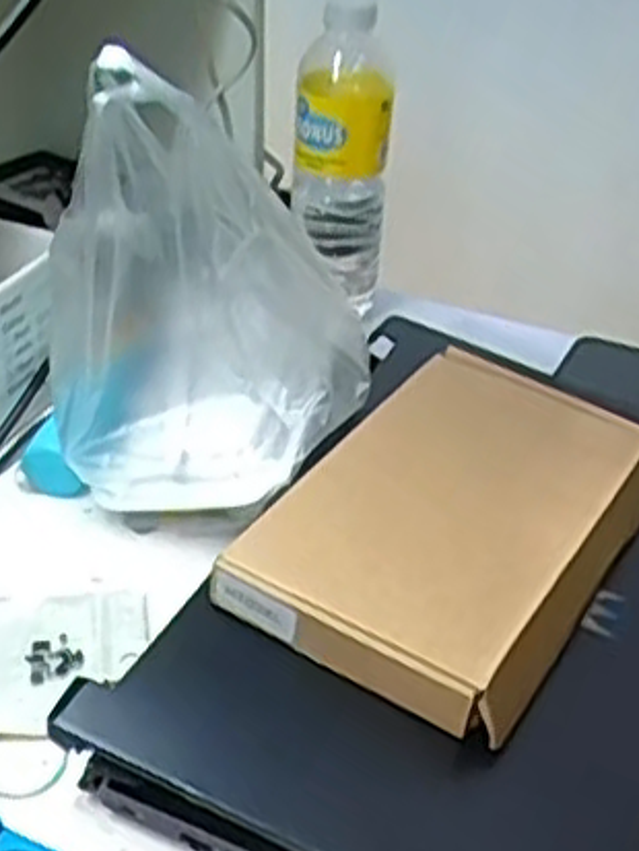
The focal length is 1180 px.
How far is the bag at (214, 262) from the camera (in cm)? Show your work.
Edge pixels: (124, 48), (124, 513)
Physical size: about 23.8 cm
Size in the image = 513 - 48 = 465 px
Depth = focal length * physical size / size in the image = 1180 * 23.8 / 465 = 60.4 cm
